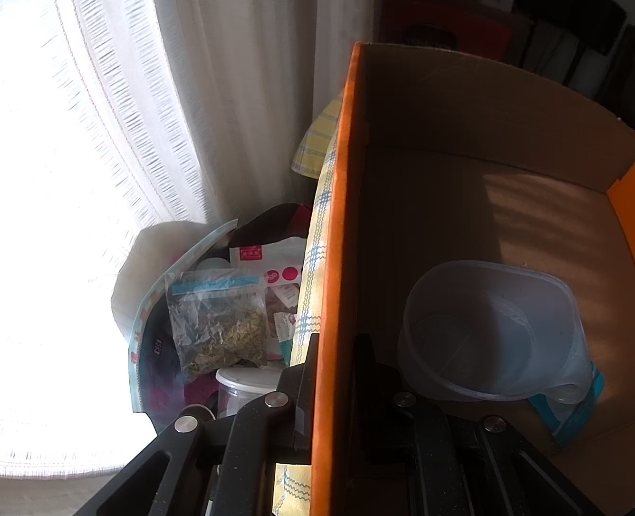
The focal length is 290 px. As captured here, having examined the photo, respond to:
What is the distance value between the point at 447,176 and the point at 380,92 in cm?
7.9

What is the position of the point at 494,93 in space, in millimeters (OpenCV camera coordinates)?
(118, -116, 151)

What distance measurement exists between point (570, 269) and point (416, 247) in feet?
0.405

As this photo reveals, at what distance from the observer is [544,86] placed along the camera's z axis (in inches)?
5.12

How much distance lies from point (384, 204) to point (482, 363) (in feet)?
0.385

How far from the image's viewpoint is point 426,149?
0.214 meters

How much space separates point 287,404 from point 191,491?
35mm

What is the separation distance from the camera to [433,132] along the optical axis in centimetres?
20.1

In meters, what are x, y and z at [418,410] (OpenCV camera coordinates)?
(0.025, 0.038, 0.064)

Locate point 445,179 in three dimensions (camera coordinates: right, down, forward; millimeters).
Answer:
(94, -61, 199)

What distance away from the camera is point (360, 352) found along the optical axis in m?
0.093

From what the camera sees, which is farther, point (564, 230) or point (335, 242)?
point (564, 230)

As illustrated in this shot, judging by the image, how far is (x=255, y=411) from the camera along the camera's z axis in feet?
0.218

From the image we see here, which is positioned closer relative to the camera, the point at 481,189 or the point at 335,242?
the point at 335,242

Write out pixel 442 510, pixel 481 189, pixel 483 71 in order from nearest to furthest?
pixel 442 510 < pixel 483 71 < pixel 481 189

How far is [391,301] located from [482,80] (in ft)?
0.519

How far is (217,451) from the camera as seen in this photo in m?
0.059

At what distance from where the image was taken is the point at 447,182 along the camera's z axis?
19.6 cm

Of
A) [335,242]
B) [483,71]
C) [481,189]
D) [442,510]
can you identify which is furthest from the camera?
[481,189]

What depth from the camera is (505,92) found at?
14.6 centimetres

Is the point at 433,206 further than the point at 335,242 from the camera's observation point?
Yes

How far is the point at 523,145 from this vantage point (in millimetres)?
185

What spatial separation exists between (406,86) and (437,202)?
0.086 metres
